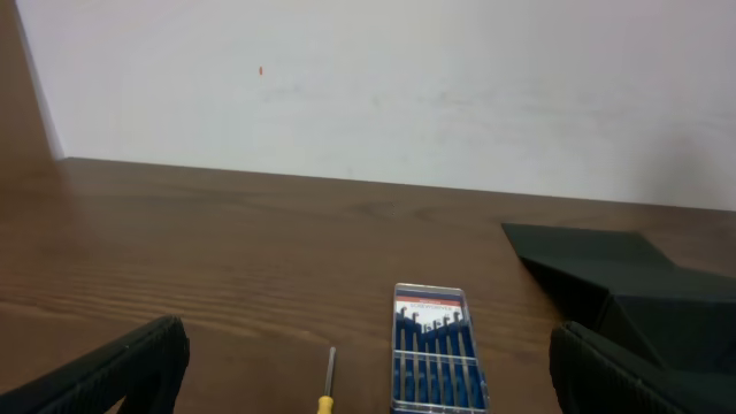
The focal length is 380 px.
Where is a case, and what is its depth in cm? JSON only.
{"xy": [434, 362], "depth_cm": 29.4}
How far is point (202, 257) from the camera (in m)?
0.423
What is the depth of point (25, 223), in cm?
46.6
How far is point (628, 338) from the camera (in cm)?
26.0
